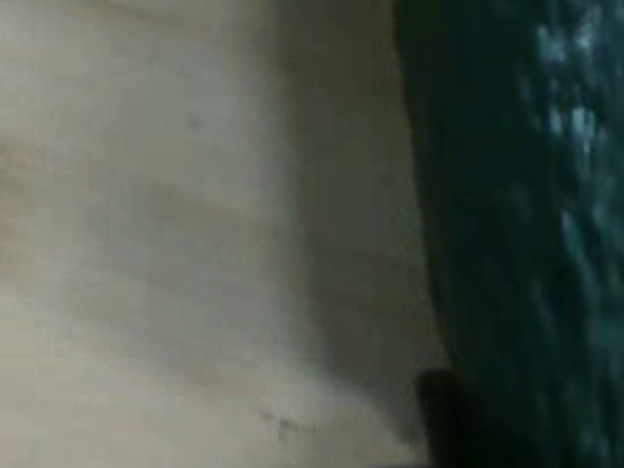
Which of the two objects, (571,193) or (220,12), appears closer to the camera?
(571,193)

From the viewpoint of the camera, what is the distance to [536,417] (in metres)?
0.152

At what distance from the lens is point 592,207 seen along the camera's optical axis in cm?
14.8

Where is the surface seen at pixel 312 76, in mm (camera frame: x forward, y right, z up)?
(222, 0, 25)

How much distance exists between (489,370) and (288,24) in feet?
0.282

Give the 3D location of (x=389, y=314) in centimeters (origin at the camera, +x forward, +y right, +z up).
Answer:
(22.4, 1.2, -1.3)

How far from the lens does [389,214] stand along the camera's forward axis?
223 mm

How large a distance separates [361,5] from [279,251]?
0.041 m

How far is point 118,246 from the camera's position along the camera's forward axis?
0.222 metres

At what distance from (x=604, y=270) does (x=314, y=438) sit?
3.34 inches

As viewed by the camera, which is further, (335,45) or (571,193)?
(335,45)

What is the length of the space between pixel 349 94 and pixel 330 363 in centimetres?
4.3

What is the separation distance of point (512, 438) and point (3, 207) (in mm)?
101

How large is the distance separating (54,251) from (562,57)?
102 millimetres

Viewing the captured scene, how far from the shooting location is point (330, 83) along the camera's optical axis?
0.730ft

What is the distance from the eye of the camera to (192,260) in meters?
0.222

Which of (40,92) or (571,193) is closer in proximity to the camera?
(571,193)

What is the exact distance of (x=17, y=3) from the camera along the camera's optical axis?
0.724 feet

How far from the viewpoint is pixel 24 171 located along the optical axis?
0.222 meters

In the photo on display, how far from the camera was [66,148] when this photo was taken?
22.2 cm

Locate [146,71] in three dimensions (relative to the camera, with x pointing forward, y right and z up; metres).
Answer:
(0.222, -0.026, 0.026)
